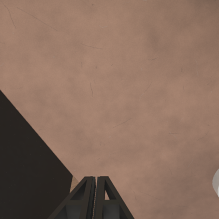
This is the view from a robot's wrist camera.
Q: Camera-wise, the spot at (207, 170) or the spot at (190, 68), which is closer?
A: The spot at (190, 68)
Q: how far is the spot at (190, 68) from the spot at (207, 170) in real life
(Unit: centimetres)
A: About 16.8 centimetres
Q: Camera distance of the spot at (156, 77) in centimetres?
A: About 23.9 centimetres
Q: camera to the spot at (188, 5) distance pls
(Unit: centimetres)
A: About 20.6 centimetres
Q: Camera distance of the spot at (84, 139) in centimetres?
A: About 27.6 centimetres
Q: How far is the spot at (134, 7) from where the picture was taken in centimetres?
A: About 20.6 centimetres
